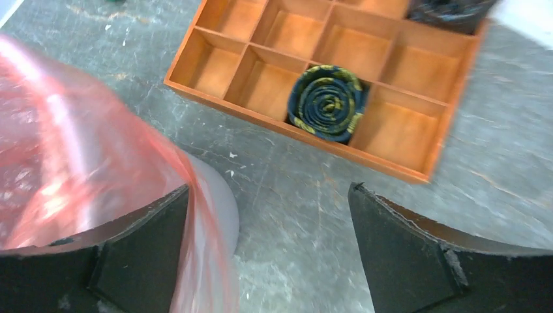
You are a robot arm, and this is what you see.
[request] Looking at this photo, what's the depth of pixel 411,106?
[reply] 13.5 inches
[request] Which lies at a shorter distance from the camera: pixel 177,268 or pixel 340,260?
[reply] Pixel 177,268
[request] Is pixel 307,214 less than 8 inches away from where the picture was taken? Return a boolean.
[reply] False
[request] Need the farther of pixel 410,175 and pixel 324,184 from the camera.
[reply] Pixel 324,184
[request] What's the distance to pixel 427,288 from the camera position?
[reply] 2.9 inches
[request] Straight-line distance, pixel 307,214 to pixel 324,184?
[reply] 1.8 inches
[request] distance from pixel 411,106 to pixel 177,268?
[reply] 12.7 inches
